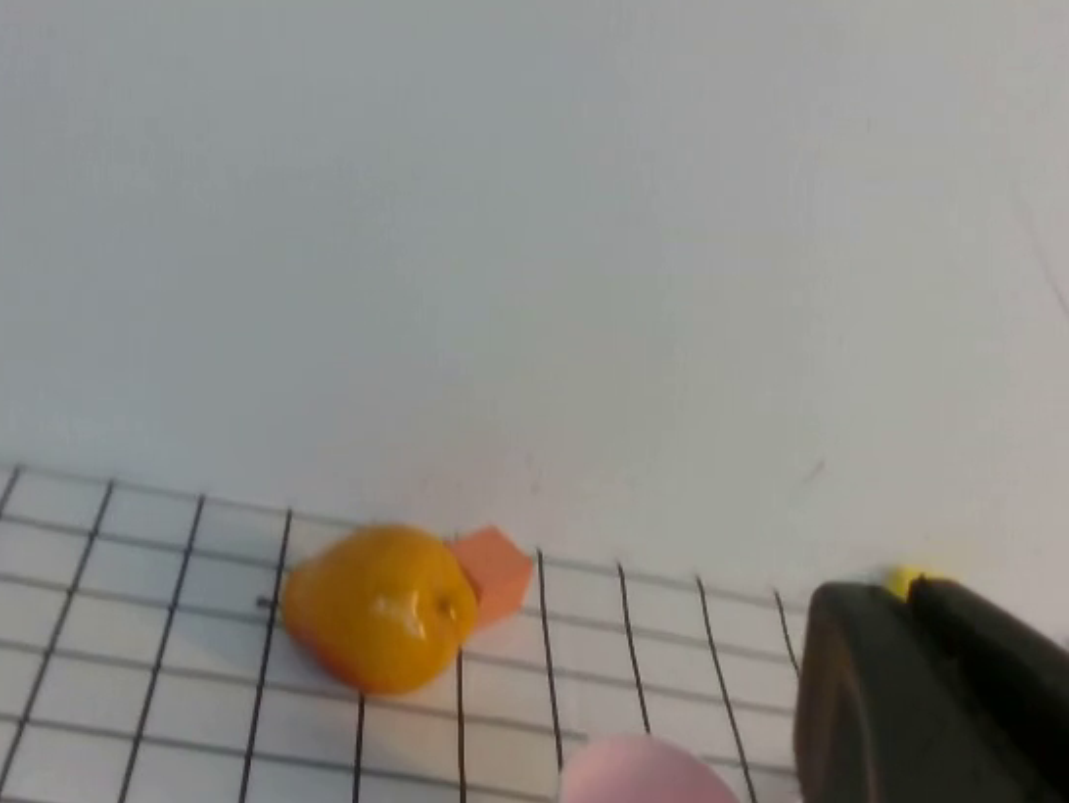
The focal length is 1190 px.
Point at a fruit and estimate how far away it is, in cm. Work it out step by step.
Position in the image: (384, 606)
Edges: (313, 653), (459, 566)
Size in pixels = √((459 − 313)² + (653 − 566)²) = 170 px
Real size ≈ 7.7 cm
Depth = focal length × real size / size in pixels = 1190 × 7.7 / 170 = 53.9 cm
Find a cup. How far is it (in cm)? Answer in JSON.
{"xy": [631, 778], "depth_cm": 46.5}
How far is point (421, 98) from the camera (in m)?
0.51
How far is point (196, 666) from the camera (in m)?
0.54
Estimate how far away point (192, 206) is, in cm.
53.9
